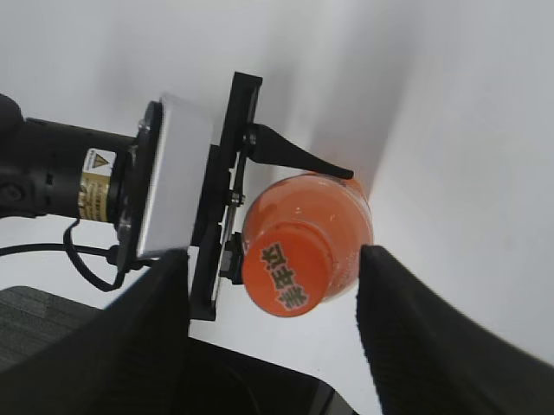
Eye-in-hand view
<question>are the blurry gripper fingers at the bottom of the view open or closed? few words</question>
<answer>open, fingers apart</answer>
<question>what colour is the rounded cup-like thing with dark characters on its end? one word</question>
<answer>orange</answer>
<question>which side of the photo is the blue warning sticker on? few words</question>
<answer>left, but it's yellow, not blue</answer>
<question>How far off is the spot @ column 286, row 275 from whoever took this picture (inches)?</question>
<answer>about 5.5 inches</answer>
